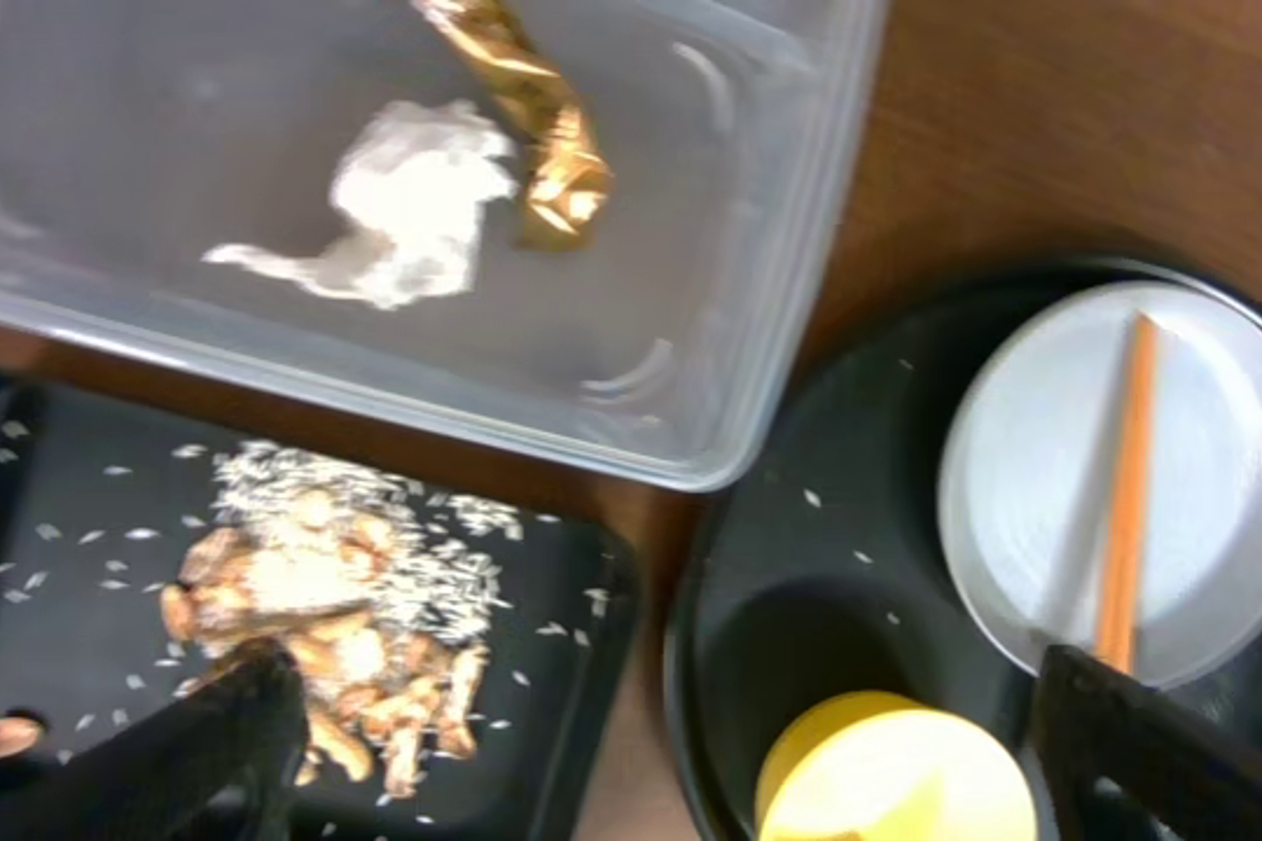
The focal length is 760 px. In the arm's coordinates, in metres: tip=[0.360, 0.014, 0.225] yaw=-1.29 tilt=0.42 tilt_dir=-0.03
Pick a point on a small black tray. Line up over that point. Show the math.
Small black tray: at (47, 652)
Spot straight below the gripper: (598, 466)
Offset right in the picture ≈ -0.220 m
Offset up in the picture ≈ -0.075 m
Picture right, in the arm's axes = (cos(yaw), sin(yaw)) = (cos(-1.29), sin(-1.29)) = (0.277, -0.961)
Picture up, in the arm's axes = (-sin(yaw), cos(yaw)) = (0.961, 0.277)
Move = offset right × picture right + offset up × picture up = -0.220 × (0.277, -0.961) + (-0.075) × (0.961, 0.277) = (-0.133, 0.191) m
Goal = tip + move = (0.360, 0.014) + (-0.133, 0.191) = (0.227, 0.205) m
Length of the move = √((-0.133)² + 0.191²) = 0.233 m
Lined up before moving (within 0.02 m)? 0.233 ≥ 0.02, so no
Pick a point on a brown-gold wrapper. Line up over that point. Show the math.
Brown-gold wrapper: at (566, 190)
Spot straight below the gripper: (598, 466)
Offset right in the picture ≈ -0.014 m
Offset up in the picture ≈ 0.109 m
Picture right, in the arm's axes = (cos(yaw), sin(yaw)) = (cos(-1.29), sin(-1.29)) = (0.277, -0.961)
Picture up, in the arm's axes = (-sin(yaw), cos(yaw)) = (0.961, 0.277)
Move = offset right × picture right + offset up × picture up = -0.014 × (0.277, -0.961) + 0.109 × (0.961, 0.277) = (0.101, 0.044) m
Goal = tip + move = (0.360, 0.014) + (0.101, 0.044) = (0.461, 0.058) m
Length of the move = √(0.101² + 0.044²) = 0.110 m
Lined up before moving (within 0.02 m)? 0.110 ≥ 0.02, so no
